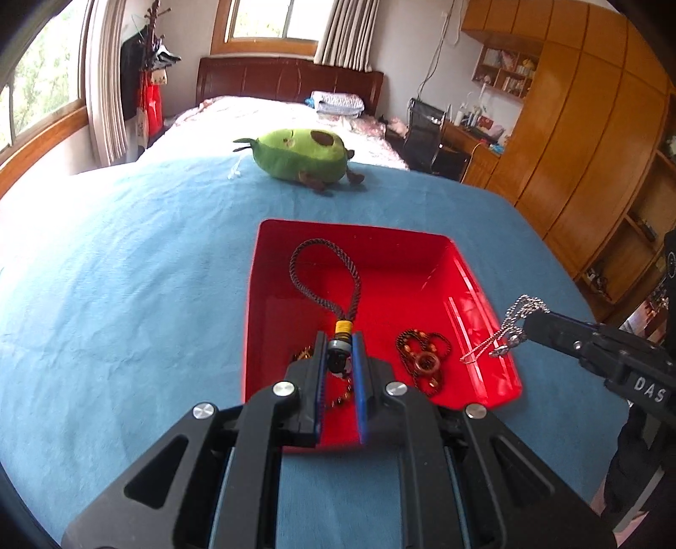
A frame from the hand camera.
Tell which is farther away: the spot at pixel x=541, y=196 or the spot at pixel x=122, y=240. I'd go with the spot at pixel x=541, y=196.
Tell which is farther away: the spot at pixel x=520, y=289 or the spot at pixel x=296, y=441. I'd go with the spot at pixel x=520, y=289.
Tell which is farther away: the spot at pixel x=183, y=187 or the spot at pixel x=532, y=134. I'd go with the spot at pixel x=532, y=134.
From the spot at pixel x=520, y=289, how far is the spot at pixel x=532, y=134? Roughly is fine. ~175 centimeters
